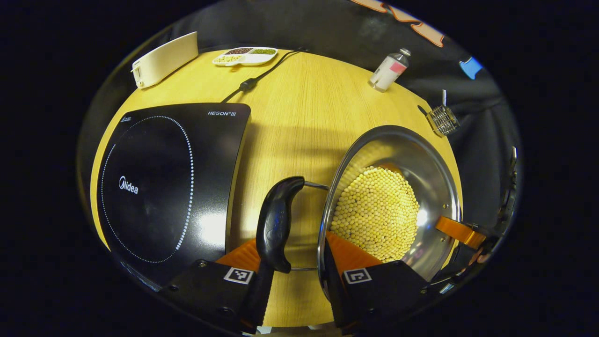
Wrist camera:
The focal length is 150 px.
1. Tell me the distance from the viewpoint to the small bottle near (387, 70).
24.8 centimetres
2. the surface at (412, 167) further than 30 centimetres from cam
no
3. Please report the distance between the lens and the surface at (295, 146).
19.9 centimetres
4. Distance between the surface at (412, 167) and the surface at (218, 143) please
26.6 centimetres
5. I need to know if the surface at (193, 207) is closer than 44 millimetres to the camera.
no
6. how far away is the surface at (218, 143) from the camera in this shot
12.7 centimetres
